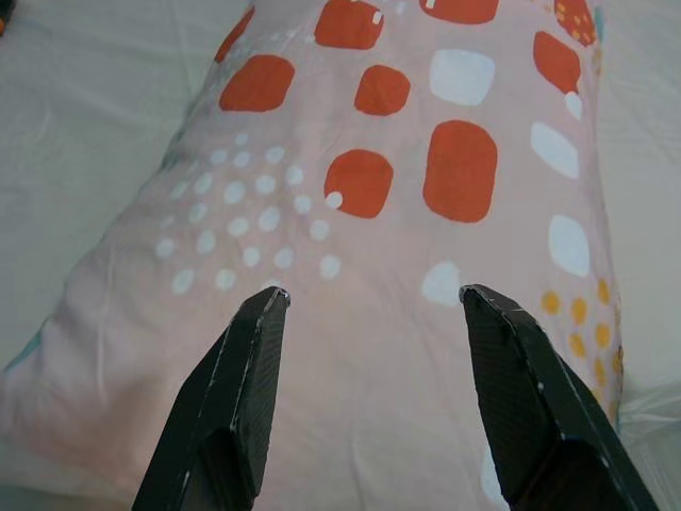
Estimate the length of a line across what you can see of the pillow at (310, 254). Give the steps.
True size ≈ 32.2 cm
Edges: (88, 254), (609, 254)
Apparent size = 609 - 88 = 521 px
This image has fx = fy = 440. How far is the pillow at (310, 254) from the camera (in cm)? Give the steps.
Distance from the camera = focal length · true size / apparent size = 440 · 32.2 / 521 = 27.2 cm
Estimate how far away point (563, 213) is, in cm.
27.3
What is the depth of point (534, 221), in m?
0.264
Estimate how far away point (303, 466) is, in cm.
21.8
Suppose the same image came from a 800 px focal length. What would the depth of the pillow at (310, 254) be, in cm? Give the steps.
Distance from the camera = focal length · true size / apparent size = 800 · 32.2 / 521 = 49.4 cm
